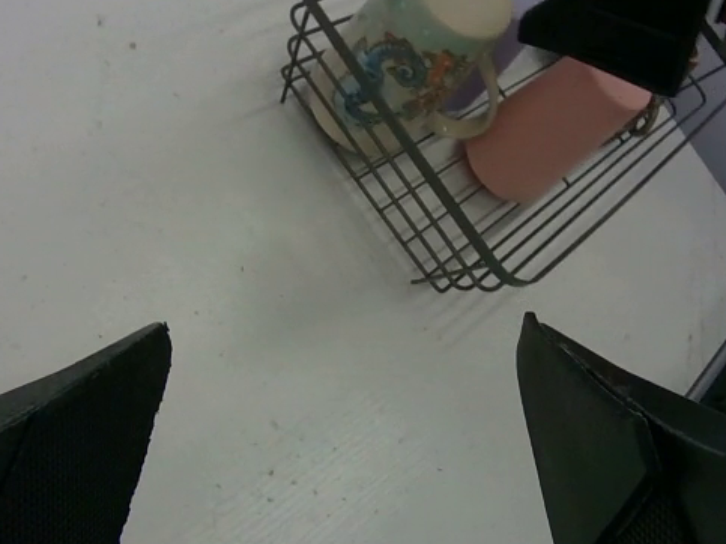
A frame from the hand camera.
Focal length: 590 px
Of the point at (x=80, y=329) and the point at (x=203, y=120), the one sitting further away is the point at (x=203, y=120).
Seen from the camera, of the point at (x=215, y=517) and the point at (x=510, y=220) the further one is the point at (x=510, y=220).
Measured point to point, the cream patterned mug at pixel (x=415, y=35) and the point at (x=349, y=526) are 12.1 inches apart.
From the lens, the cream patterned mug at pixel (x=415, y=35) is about 13.4 inches away.
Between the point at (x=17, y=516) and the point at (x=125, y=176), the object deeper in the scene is the point at (x=125, y=176).
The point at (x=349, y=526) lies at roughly 15.0 inches from the camera.
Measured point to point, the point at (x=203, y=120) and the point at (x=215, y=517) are 10.5 inches apart.
